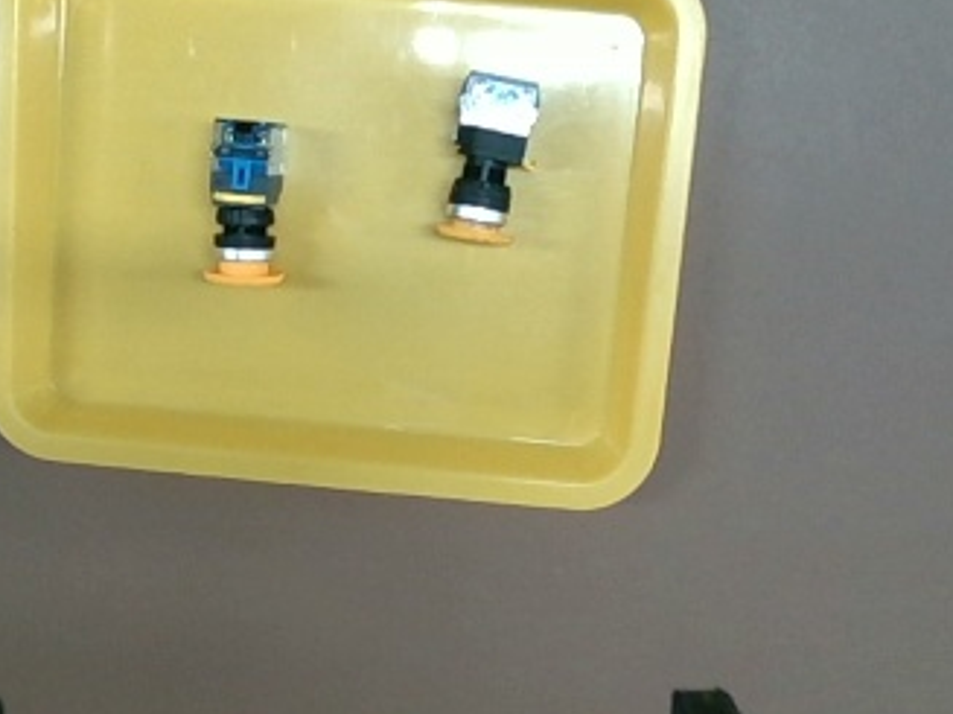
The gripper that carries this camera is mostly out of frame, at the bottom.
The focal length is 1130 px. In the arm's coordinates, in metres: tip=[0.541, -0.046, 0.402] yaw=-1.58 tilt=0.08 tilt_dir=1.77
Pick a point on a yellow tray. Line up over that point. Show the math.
Yellow tray: pixel (424, 362)
Going straight down, the gripper lands at: (450, 314)
Error right in the image: about -0.014 m
Error up in the image: about -0.025 m
Image right, in the arm's axes = (cos(yaw), sin(yaw)) = (cos(-1.58), sin(-1.58)) = (-0.009, -1.000)
Image up, in the arm's axes = (-sin(yaw), cos(yaw)) = (1.000, -0.009)
Move = error right * image right + error up * image up = -0.014 * (-0.009, -1.000) + (-0.025) * (1.000, -0.009) = (-0.025, 0.014) m
Goal = tip + move = (0.541, -0.046) + (-0.025, 0.014) = (0.516, -0.032) m
Length of the move = sqrt((-0.025)^2 + 0.014^2) = 0.029 m
Lined up to begin with (within 0.02 m)? 0.029 >= 0.02, so no
